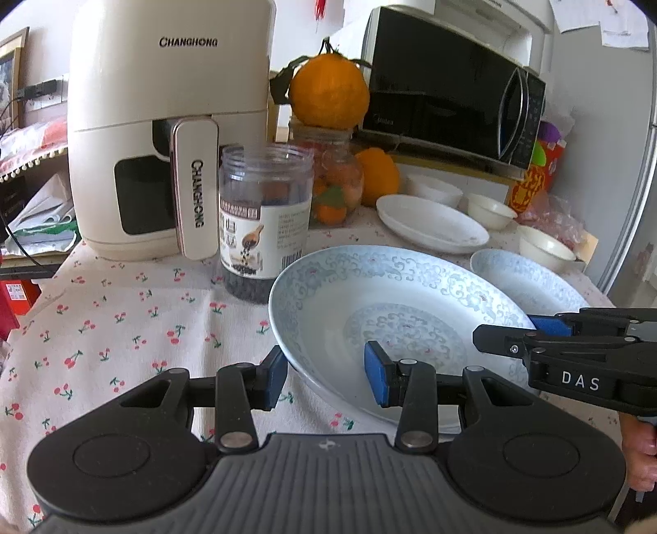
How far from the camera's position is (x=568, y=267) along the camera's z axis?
0.433 m

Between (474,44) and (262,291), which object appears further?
(474,44)

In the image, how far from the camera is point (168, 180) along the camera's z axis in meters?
0.239

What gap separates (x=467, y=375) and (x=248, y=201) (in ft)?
0.566

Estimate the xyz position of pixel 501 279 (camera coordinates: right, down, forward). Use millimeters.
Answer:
(215, 0, 329)

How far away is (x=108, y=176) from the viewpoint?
0.213 meters

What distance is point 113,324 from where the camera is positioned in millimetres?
199

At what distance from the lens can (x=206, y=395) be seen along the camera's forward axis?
0.089 meters

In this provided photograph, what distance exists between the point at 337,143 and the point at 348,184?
57 millimetres

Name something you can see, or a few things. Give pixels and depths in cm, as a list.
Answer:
- large blue-patterned plate (394, 312): 21.6 cm
- cream air fryer (164, 123): 21.1 cm
- dark-filled jar (263, 222): 21.0 cm

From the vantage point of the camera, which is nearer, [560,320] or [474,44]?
[560,320]

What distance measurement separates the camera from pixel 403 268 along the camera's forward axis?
240mm

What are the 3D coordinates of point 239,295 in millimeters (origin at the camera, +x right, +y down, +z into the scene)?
(-72, 13, 250)

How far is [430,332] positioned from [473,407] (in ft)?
0.437

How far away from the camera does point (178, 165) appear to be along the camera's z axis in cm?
19.3

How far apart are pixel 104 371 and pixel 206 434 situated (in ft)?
0.296

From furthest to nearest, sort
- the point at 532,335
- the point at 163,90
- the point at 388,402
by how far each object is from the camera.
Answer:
the point at 163,90 > the point at 532,335 > the point at 388,402

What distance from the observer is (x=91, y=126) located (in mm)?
184
